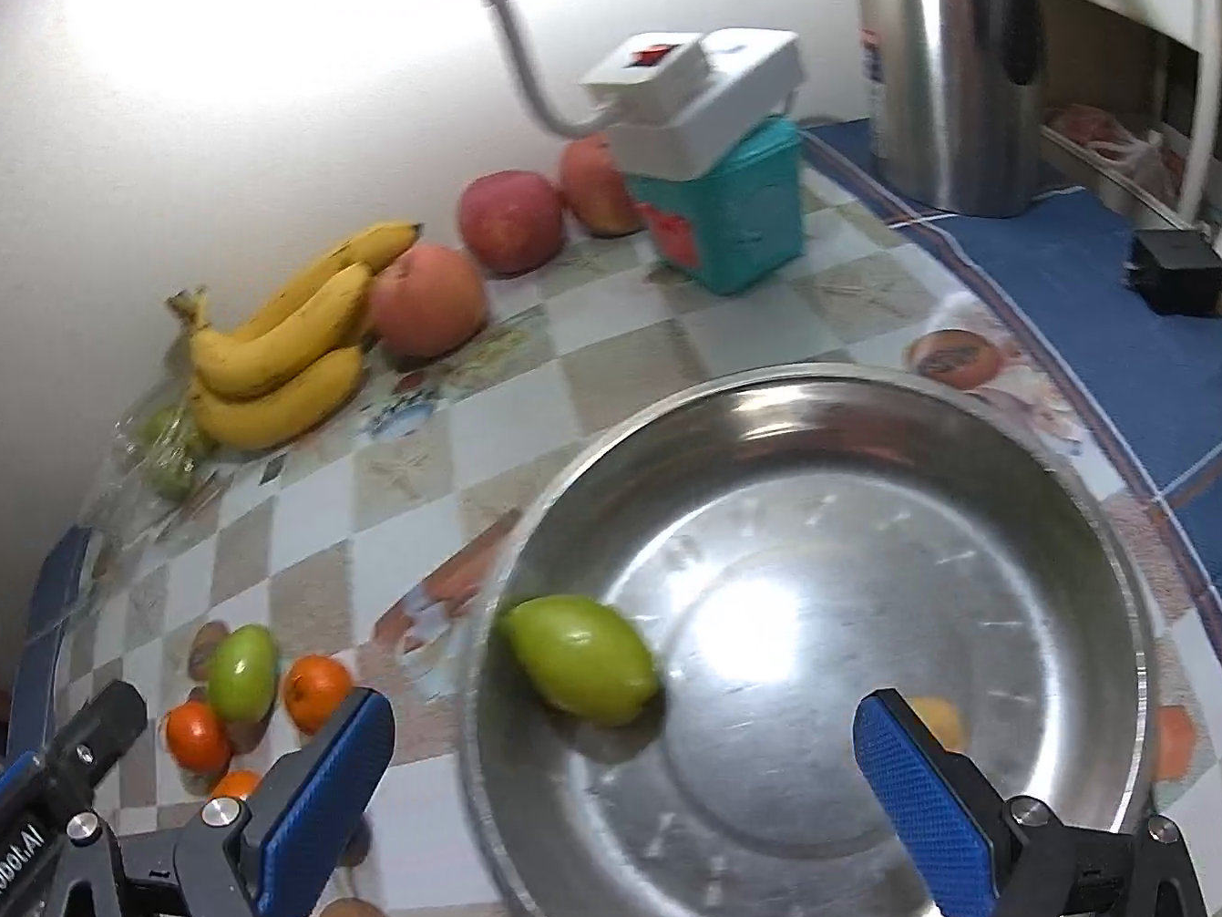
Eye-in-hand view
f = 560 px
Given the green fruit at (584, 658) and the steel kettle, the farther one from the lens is the steel kettle.
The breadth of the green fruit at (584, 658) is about 3.8 cm.
